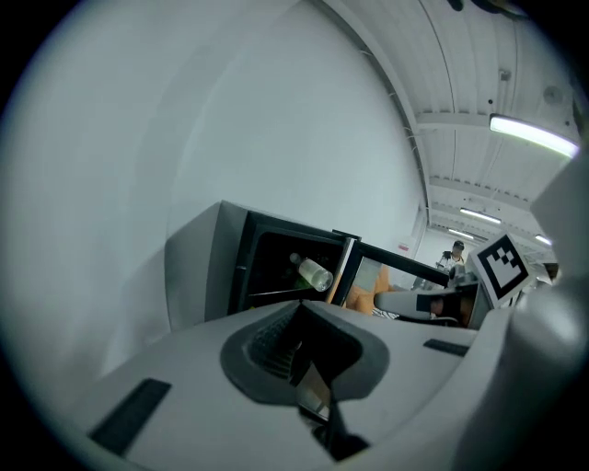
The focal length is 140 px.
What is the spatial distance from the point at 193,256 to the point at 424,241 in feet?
20.244

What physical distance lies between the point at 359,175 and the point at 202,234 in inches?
43.42

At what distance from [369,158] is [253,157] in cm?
99.4

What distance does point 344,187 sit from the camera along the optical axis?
0.926 meters

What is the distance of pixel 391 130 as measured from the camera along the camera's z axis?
1.167 m

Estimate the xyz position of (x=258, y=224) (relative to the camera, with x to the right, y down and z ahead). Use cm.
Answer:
(-7.6, -1.9, 25.9)

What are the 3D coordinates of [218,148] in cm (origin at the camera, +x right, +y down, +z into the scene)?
(-30.0, -32.3, 43.6)

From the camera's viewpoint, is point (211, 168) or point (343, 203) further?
point (343, 203)

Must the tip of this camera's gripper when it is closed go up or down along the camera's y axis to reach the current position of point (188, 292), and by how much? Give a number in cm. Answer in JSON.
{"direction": "down", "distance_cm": 21.6}

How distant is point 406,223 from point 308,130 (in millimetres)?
2533

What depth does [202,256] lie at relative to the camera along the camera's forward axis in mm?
515

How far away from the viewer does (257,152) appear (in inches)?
20.90

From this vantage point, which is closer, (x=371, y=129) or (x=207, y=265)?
(x=207, y=265)

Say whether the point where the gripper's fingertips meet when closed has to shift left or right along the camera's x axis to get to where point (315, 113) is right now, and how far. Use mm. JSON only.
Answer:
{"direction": "right", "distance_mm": 87}

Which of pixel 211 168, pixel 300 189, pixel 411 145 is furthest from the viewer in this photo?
pixel 411 145

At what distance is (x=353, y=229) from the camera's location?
3.764 ft

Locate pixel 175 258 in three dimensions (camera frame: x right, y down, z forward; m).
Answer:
(-0.493, 0.101, 0.449)

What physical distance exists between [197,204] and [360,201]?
44.09 inches

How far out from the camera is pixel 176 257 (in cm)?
44.9

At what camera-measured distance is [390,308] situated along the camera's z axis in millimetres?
148

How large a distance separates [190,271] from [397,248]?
271.6cm

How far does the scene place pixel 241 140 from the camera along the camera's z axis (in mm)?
476

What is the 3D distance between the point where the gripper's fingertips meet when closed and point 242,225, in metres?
0.190

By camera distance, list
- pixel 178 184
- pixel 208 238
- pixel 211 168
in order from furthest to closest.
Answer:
pixel 208 238, pixel 211 168, pixel 178 184

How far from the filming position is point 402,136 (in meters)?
1.379

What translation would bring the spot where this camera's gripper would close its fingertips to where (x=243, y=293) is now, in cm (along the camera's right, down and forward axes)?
(-12.5, 7.6, 16.4)
